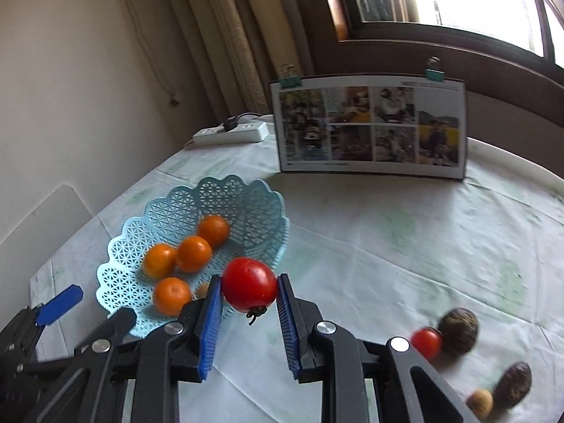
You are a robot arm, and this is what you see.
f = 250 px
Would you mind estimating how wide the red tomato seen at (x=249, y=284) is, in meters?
0.027 m, roughly.
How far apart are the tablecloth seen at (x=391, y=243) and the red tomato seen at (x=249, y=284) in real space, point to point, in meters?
Looks like 0.189 m.
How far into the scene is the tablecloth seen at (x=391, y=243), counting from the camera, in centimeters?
It's roughly 22.4 cm from the lens.
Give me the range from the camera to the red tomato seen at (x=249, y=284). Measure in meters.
The camera is 0.105 m from the red tomato seen at (x=249, y=284).
